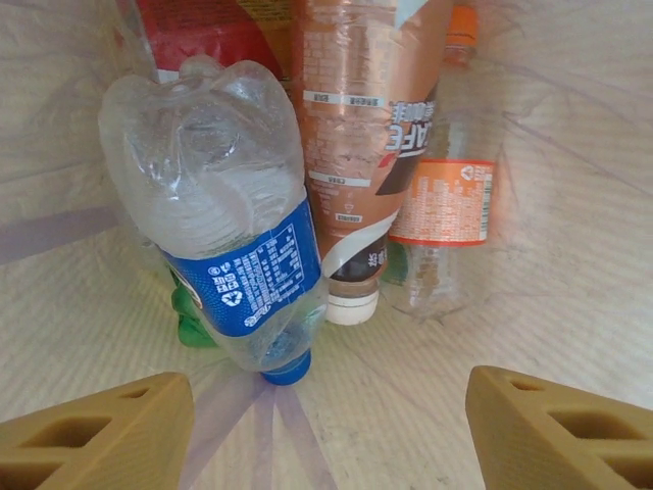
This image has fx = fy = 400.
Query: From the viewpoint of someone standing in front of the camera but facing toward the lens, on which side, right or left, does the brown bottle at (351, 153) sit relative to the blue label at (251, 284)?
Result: left
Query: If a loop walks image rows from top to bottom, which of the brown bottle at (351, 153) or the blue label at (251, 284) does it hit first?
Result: the brown bottle
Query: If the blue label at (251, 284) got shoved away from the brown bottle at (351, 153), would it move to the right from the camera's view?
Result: no
